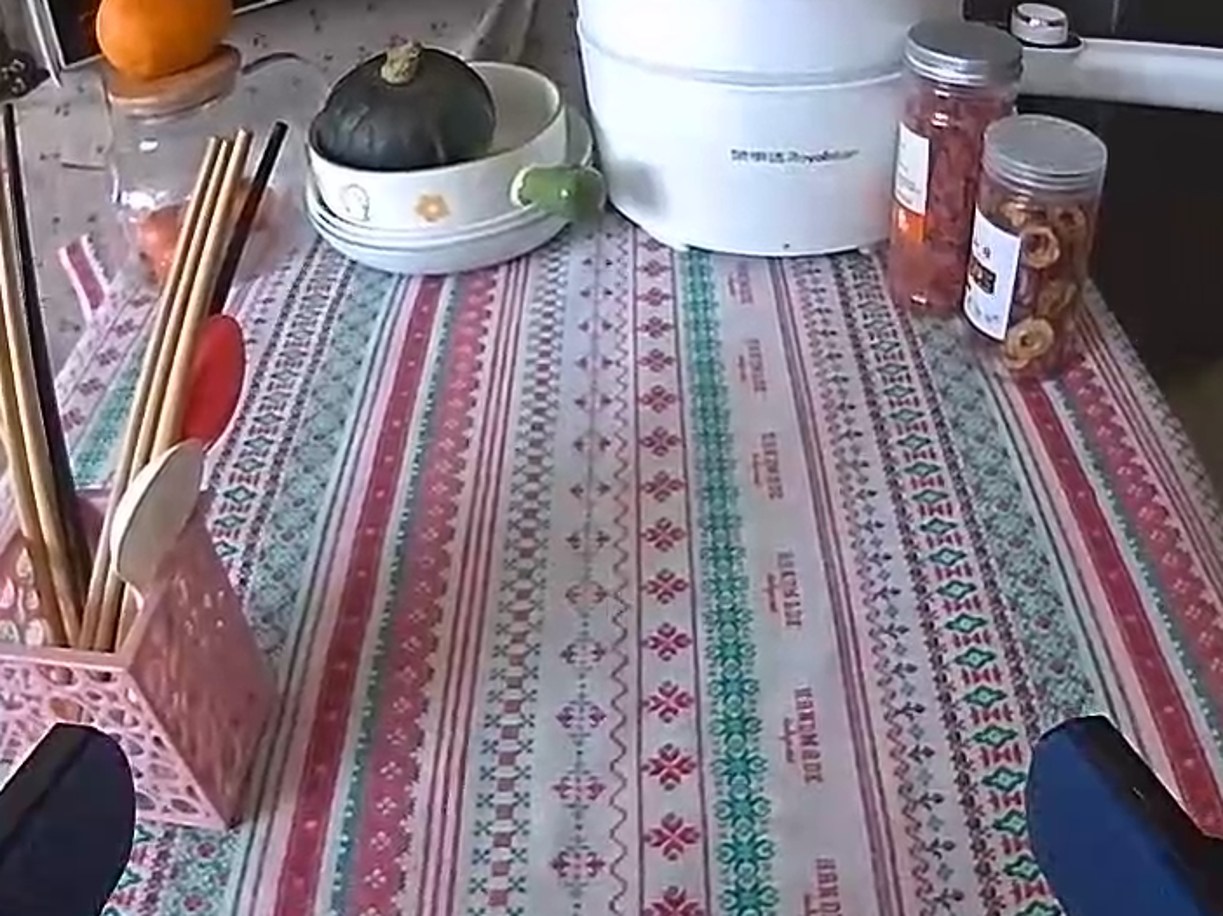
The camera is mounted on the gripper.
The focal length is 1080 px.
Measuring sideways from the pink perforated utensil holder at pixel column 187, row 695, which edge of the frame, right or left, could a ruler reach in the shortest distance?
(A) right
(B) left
B

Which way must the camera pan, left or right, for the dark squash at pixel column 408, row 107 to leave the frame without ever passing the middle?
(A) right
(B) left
A

